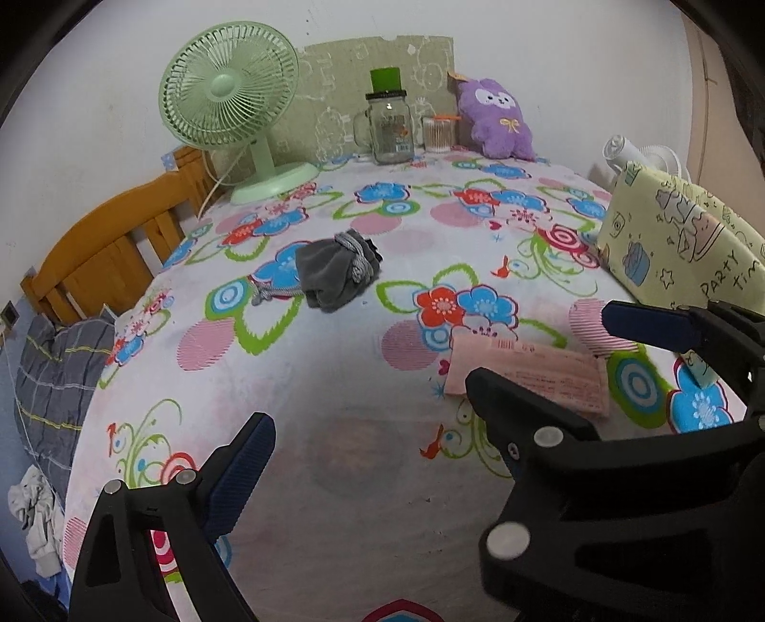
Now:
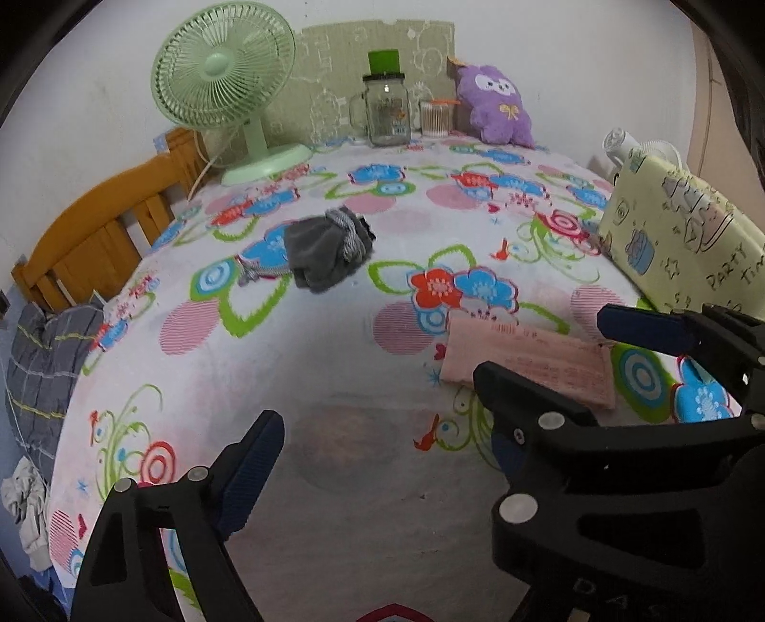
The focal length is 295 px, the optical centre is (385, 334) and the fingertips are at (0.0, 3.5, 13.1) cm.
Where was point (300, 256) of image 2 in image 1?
[312, 279]
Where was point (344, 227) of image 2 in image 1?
[352, 250]
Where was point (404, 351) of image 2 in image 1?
[411, 367]
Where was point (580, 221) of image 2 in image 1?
[579, 234]
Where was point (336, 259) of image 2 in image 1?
[346, 280]
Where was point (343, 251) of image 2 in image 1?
[352, 273]
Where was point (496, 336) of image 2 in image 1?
[496, 352]
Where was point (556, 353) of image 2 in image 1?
[553, 366]
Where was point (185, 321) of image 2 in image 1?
[202, 338]
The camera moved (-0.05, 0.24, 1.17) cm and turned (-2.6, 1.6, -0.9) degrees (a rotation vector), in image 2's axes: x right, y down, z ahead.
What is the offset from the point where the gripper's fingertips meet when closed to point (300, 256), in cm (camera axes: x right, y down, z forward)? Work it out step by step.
Match in image 1: (312, 279)
Lens distortion: small
With the camera's turn undone = (312, 279) rotated by (2.6, -1.6, 0.9) degrees = (303, 263)
Parallax in y = 263 - 256 = 7 px, too small to triangulate
Depth by eye ≈ 16.9 cm
Right of the camera ≈ -5.2 cm
Down from the camera ≈ -4.7 cm
Offset = (right, down, depth) - fingertips = (-5.2, -4.7, 16.9) - (0.0, 3.5, 13.1) = (-5.2, -8.2, 3.8) cm
Between the fingers? no
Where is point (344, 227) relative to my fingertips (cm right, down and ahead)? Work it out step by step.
Match in image 1: (352, 250)
Lens distortion: small
With the camera's turn undone = (352, 250) rotated by (2.6, -1.6, 0.9) degrees = (345, 234)
Parallax in y = 234 - 227 = 7 px, too small to triangulate
Depth by eye ≈ 17.5 cm
Right of the camera ≈ -2.6 cm
Down from the camera ≈ -6.7 cm
Offset = (right, down, depth) - fingertips = (-2.6, -6.7, 17.5) - (0.0, 3.5, 13.1) = (-2.6, -10.2, 4.4) cm
Between the fingers? no
